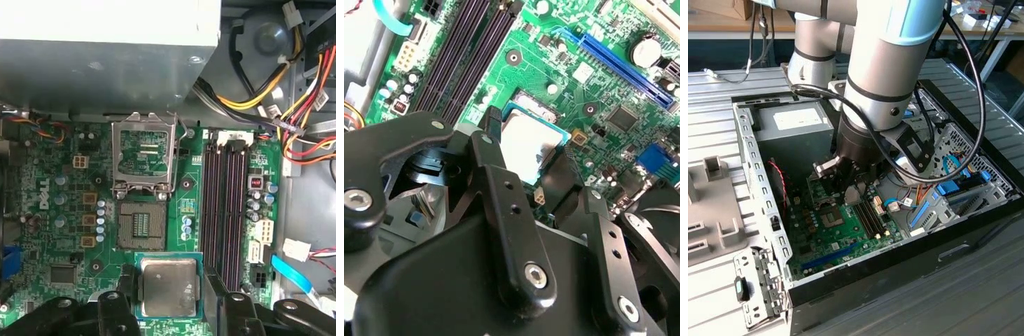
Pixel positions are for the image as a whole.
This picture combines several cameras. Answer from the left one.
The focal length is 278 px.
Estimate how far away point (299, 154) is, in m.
0.221
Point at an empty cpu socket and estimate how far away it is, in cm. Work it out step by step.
Pixel: (143, 224)
Edge pixels: (118, 224), (165, 226)
Span in the image = √((165 - 118)² + (226 - 224)²) = 47 px
Physical span ≈ 4.0 cm
Depth = focal length · physical span / span in the image = 278 · 4.0 / 47 = 23.7 cm
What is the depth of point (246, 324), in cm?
8.8
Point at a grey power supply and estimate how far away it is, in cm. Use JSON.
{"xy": [65, 49], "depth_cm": 10.2}
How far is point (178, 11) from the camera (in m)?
0.093
